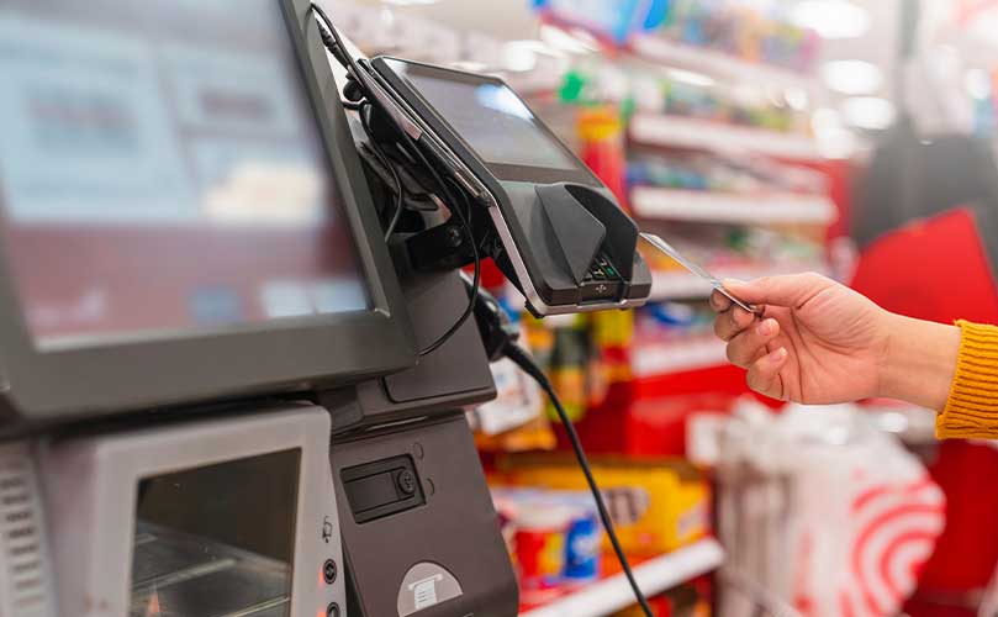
What is the true length of the credit card located at (697,270), not its size in pixels? (Unit: meters)
=> It's about 0.083 metres long.
Estimate the camera's range to the credit card located at (697,270). (Unit: meters)
=> 0.935 metres or so.
